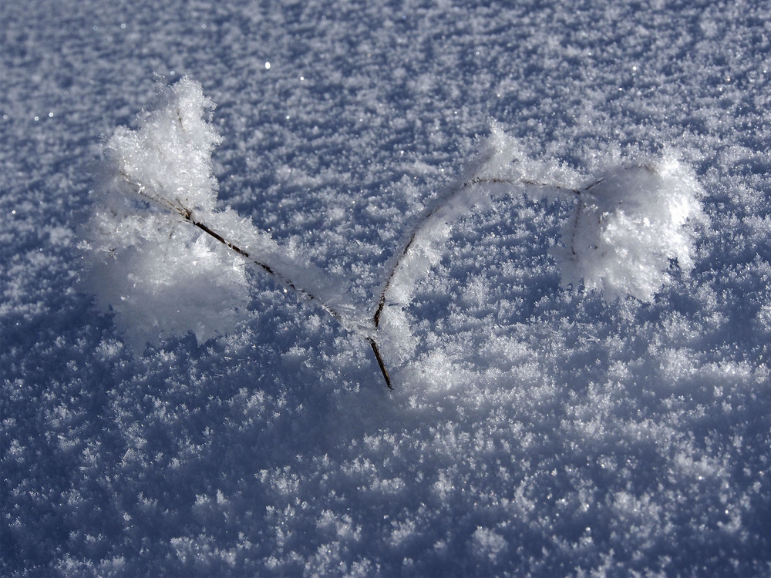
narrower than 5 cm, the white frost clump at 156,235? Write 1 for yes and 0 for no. 1
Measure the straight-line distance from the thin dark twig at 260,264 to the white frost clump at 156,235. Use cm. That's roughly 2.1 cm.
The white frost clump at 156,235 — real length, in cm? It measures roughly 4.9 cm.
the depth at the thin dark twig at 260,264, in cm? 16.8 cm, roughly.
